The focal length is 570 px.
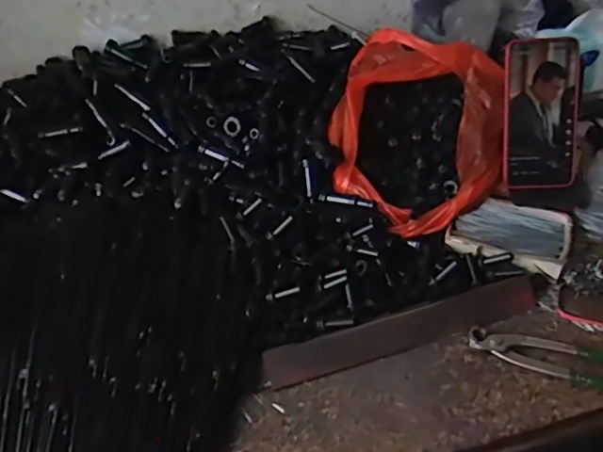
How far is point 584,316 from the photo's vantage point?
579 mm

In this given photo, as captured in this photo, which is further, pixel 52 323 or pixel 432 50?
pixel 432 50

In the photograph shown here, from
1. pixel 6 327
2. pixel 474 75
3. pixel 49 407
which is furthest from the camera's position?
pixel 474 75

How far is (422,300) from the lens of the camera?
0.603m

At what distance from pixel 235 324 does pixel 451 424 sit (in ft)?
0.744

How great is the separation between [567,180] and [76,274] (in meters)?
0.554

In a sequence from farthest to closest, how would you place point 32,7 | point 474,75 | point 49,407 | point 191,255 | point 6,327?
1. point 32,7
2. point 474,75
3. point 191,255
4. point 6,327
5. point 49,407

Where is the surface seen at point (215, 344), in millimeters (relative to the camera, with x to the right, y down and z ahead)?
(-85, 116, 556)

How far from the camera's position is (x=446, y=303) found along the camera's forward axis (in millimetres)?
595

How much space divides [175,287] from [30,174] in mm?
278

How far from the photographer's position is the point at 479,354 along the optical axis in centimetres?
55.9

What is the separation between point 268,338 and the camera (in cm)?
57.1

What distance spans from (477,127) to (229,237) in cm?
31.6

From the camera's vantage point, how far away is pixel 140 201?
0.684 m

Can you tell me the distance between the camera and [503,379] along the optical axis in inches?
21.31

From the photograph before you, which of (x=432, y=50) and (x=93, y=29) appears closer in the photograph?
(x=432, y=50)

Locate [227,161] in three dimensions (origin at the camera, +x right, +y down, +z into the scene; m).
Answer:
(-0.094, -0.082, 0.718)

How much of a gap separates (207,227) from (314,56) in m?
0.308

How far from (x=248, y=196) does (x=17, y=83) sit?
38.6 cm

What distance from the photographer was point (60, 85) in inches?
30.54

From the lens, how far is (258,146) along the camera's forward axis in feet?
2.326

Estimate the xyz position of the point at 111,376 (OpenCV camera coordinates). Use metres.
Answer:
(-0.173, 0.137, 0.516)
